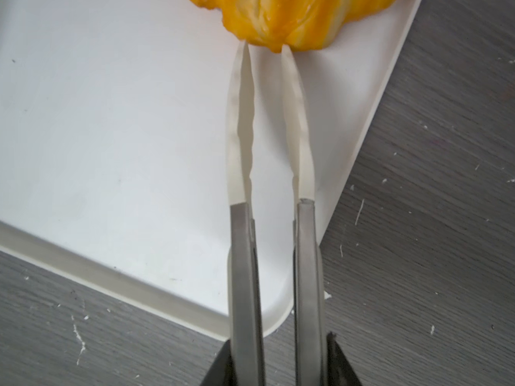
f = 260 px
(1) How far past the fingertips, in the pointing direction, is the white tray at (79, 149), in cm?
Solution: In the pointing direction, the distance still to close between the jaws and the white tray at (79, 149) is 9.4 cm.
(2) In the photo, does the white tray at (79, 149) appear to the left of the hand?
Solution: Yes
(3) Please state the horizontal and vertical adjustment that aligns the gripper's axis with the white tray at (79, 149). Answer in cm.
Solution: To line the gripper up with the white tray at (79, 149) in its own frame, it should move 12.0 cm to the left and 4.5 cm up.
